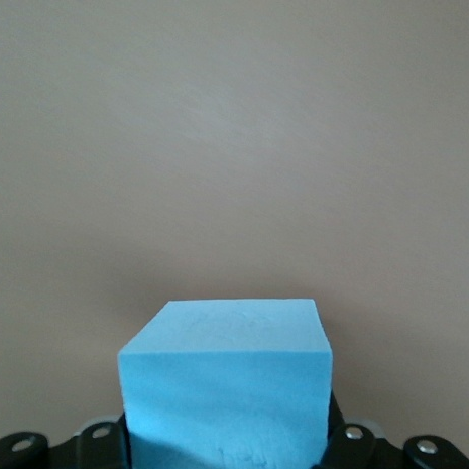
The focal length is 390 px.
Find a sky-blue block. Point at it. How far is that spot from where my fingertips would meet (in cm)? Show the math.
Where the fingertips would meet: at (238, 394), depth ≈ 16.4 cm
Sky-blue block: at (225, 378), depth ≈ 11.2 cm
Ahead = object depth − fingertip depth = 11.2 − 16.4 = -5.2 cm
Right of the fingertips ≈ -0.1 cm
Down from the fingertips ≈ -2.4 cm
Straight-line distance = √(ahead² + right² + down²) = √((-5.2)² + (-0.1)² + (-2.4)²) = 5.7 cm
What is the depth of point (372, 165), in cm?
24.9
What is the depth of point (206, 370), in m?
0.111
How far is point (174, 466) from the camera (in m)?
0.116
